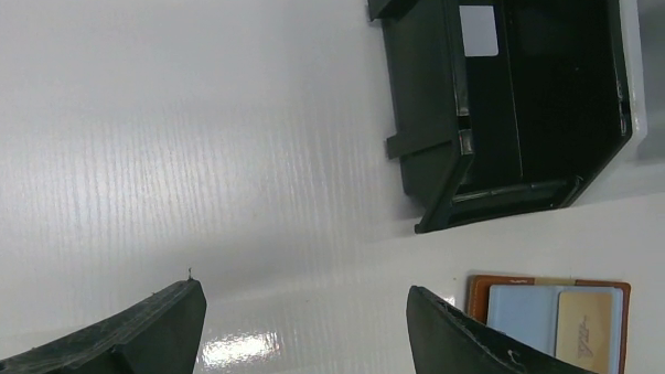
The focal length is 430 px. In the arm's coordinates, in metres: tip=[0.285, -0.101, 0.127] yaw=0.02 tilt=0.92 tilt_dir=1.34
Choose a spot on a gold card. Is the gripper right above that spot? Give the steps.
Gold card: at (585, 313)
Spot straight below the gripper: (252, 267)
Error right in the picture ≈ 0.259 m
Error up in the picture ≈ -0.040 m
Picture right, in the arm's axes = (cos(yaw), sin(yaw)) = (cos(0.02), sin(0.02)) = (1.000, 0.020)
Picture up, in the arm's axes = (-sin(yaw), cos(yaw)) = (-0.020, 1.000)
Move = error right × picture right + error up × picture up = 0.259 × (1.000, 0.020) + (-0.040) × (-0.020, 1.000) = (0.260, -0.035) m
Target = tip + move = (0.285, -0.101) + (0.260, -0.035) = (0.545, -0.136) m
Distance to move = √(0.260² + (-0.035)²) = 0.262 m
Lined up (within 0.02 m)? 0.262 ≥ 0.02, so no
